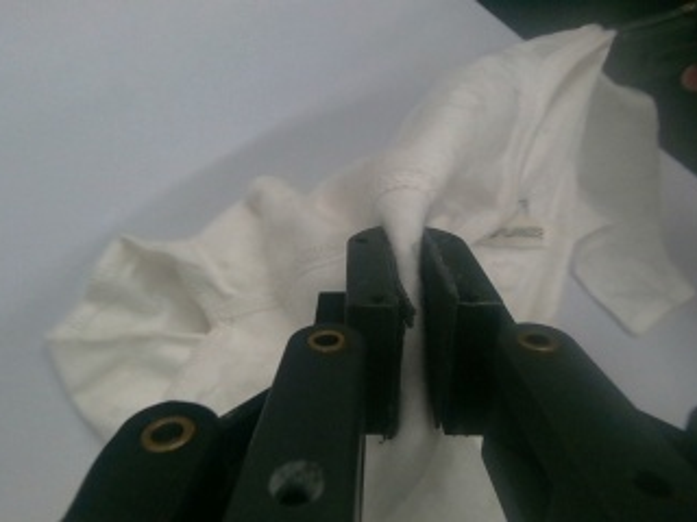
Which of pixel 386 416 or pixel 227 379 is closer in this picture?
pixel 386 416

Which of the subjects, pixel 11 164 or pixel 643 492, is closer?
pixel 643 492

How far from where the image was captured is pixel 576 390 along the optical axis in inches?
2.46

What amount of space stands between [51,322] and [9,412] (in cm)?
3.0

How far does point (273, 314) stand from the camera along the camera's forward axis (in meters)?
0.18

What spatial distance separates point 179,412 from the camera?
0.200 ft

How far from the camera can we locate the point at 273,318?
184mm

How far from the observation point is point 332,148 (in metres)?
0.25

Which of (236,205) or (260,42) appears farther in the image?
(260,42)

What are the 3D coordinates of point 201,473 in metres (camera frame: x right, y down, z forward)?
(-0.017, 0.024, 0.054)

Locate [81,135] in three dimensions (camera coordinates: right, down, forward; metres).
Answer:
(-0.115, -0.054, 0.203)

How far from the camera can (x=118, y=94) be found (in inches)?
8.70

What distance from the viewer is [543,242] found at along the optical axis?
8.56 inches

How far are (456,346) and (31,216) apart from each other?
17.1 centimetres

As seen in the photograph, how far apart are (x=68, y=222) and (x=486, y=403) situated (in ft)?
0.56

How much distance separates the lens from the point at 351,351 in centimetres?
7.2

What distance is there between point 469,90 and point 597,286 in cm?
17.4
